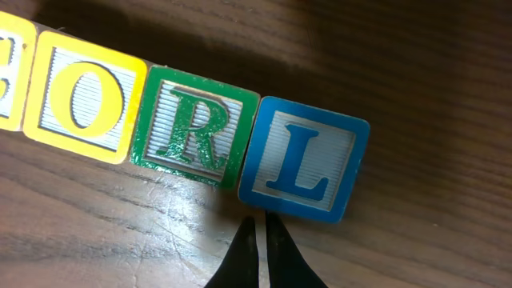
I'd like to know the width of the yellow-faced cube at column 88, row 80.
I'd put it at 29 mm.
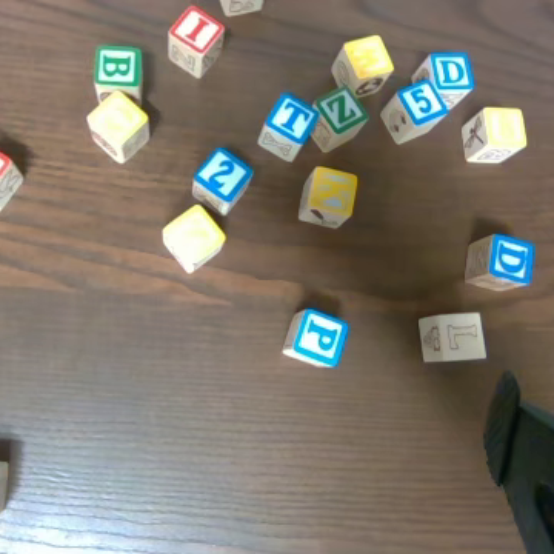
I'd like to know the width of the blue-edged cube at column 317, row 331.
I'd put it at 35 mm.
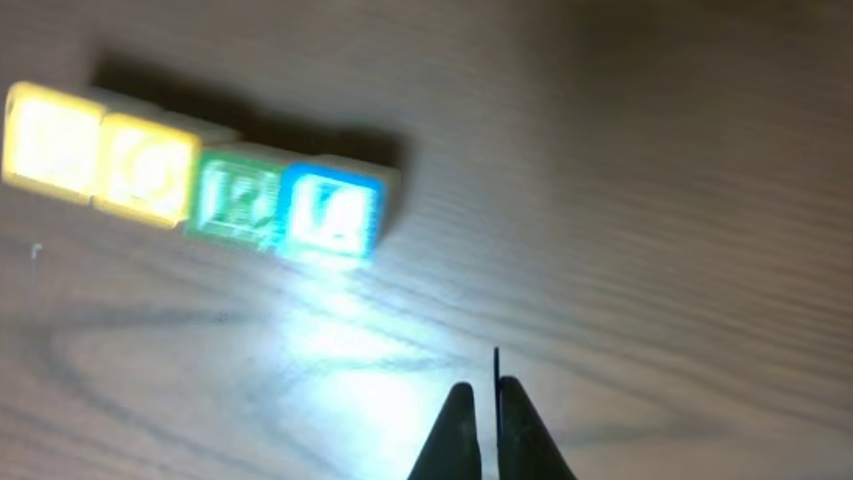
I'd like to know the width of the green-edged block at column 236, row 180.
I'd put it at 27 mm.
